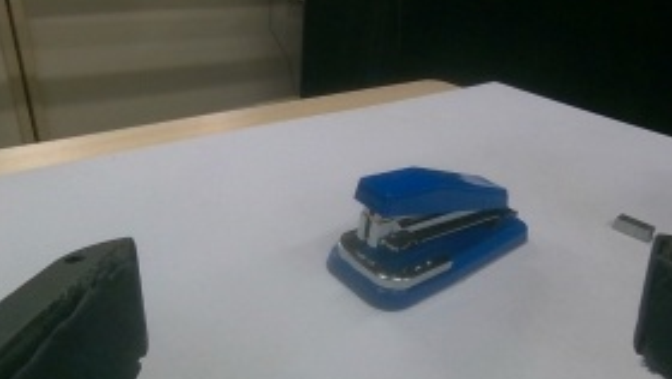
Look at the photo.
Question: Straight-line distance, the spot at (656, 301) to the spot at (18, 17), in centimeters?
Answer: Around 152.3 cm, point to point.

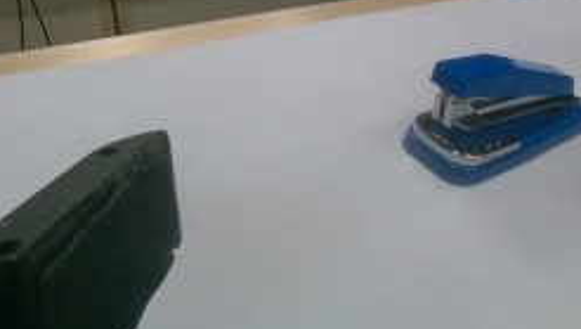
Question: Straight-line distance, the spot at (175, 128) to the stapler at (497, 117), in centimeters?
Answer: Around 19.5 cm, point to point.

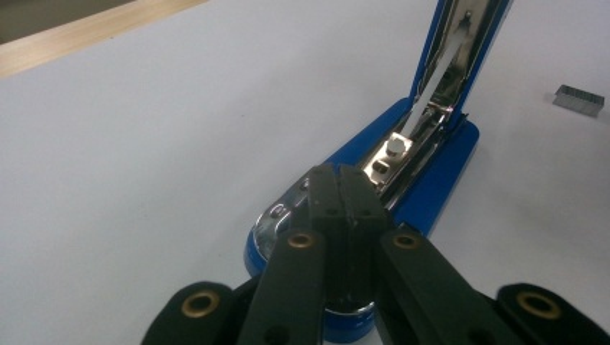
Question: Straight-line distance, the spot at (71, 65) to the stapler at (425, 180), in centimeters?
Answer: Around 23.9 cm, point to point.

